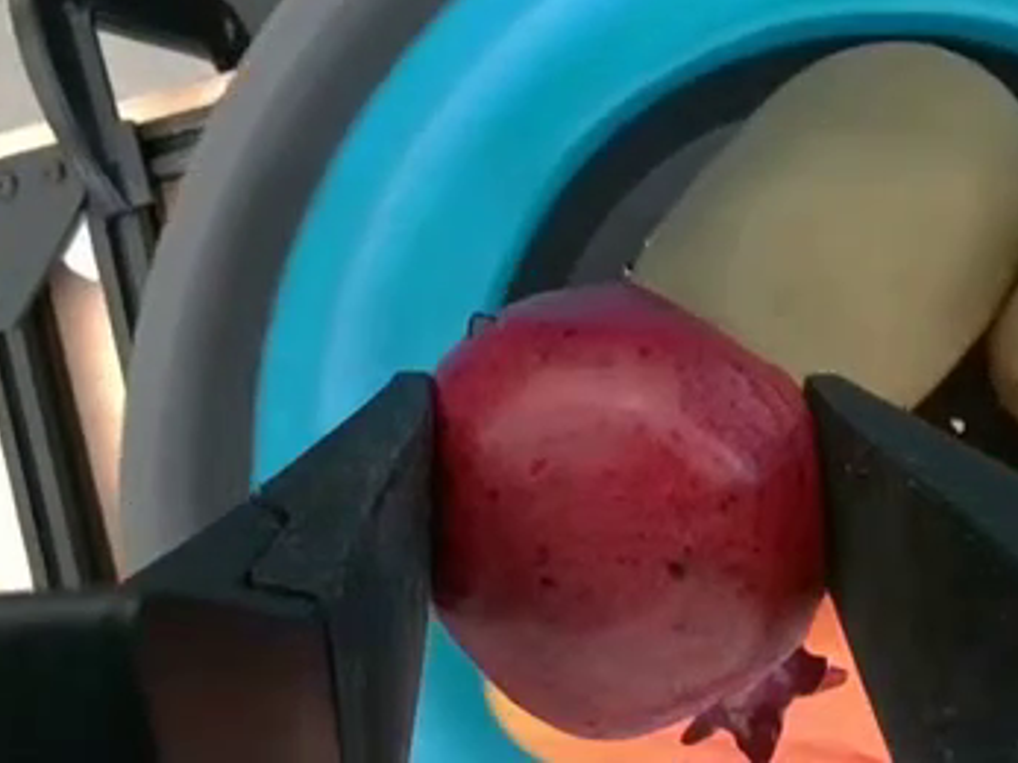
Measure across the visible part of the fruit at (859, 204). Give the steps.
Real size: about 4.3 cm
Edges: (739, 132), (1005, 292)
Apparent size = sqrt((1005 - 739)^2 + (292 - 132)^2) = 310 px
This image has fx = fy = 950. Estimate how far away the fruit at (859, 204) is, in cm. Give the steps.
Depth = focal length * real size / apparent size = 950 * 4.3 / 310 = 13.2 cm
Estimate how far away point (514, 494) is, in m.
0.090
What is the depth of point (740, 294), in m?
0.132
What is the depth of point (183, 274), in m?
0.116
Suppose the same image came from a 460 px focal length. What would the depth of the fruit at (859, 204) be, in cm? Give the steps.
Depth = focal length * real size / apparent size = 460 * 4.3 / 310 = 6.4 cm
